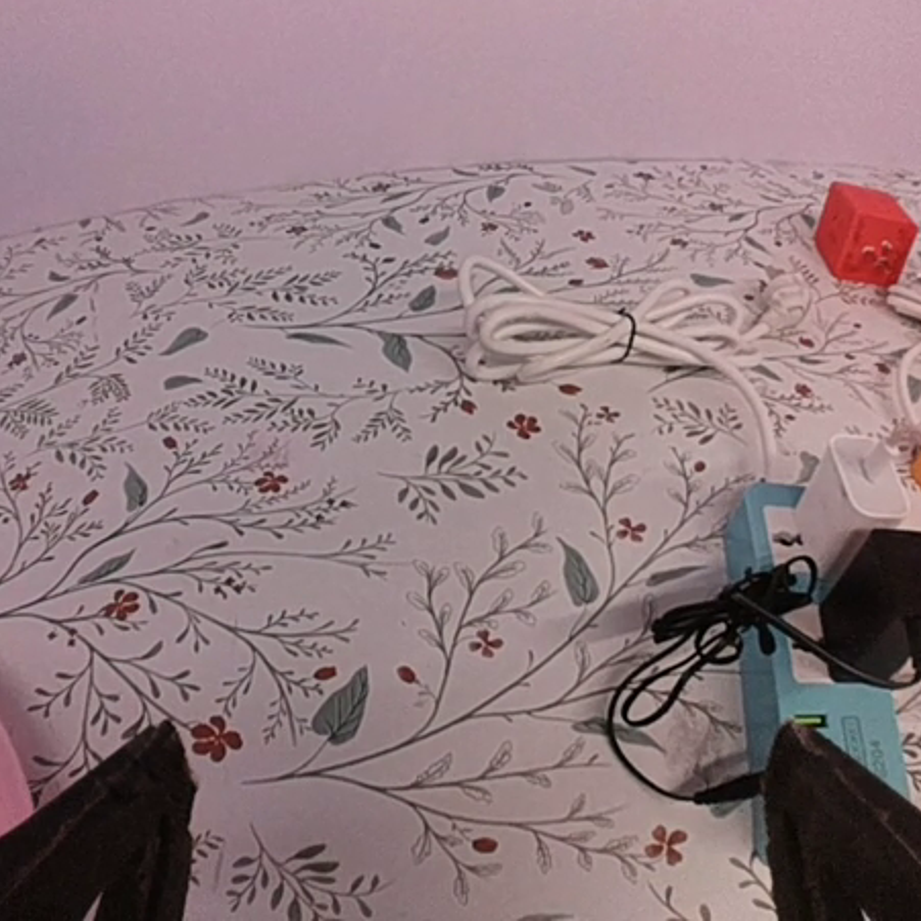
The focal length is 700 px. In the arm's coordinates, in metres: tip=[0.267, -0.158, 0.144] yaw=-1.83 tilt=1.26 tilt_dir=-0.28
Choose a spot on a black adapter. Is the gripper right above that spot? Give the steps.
Black adapter: pixel (891, 595)
Spot straight below the gripper: (452, 899)
Error right in the picture: about 0.135 m
Error up in the picture: about 0.069 m
Picture right, in the arm's axes = (cos(yaw), sin(yaw)) = (cos(-1.83), sin(-1.83)) = (-0.256, -0.967)
Picture up, in the arm's axes = (-sin(yaw), cos(yaw)) = (0.967, -0.256)
Move = error right * picture right + error up * picture up = 0.135 * (-0.256, -0.967) + 0.069 * (0.967, -0.256) = (0.032, -0.148) m
Goal = tip + move = (0.267, -0.158) + (0.032, -0.148) = (0.299, -0.306) m
Distance to move = sqrt(0.032^2 + (-0.148)^2) = 0.151 m
Lined up (within 0.02 m)? 0.151 >= 0.02, so no
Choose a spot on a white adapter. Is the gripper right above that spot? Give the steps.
White adapter: pixel (856, 501)
Spot straight below the gripper: (452, 899)
Error right in the picture: about 0.141 m
Error up in the picture: about 0.113 m
Picture right, in the arm's axes = (cos(yaw), sin(yaw)) = (cos(-1.83), sin(-1.83)) = (-0.256, -0.967)
Picture up, in the arm's axes = (-sin(yaw), cos(yaw)) = (0.967, -0.256)
Move = error right * picture right + error up * picture up = 0.141 * (-0.256, -0.967) + 0.113 * (0.967, -0.256) = (0.073, -0.165) m
Goal = tip + move = (0.267, -0.158) + (0.073, -0.165) = (0.340, -0.323) m
Distance to move = sqrt(0.073^2 + (-0.165)^2) = 0.180 m
Lined up (within 0.02 m)? 0.180 >= 0.02, so no
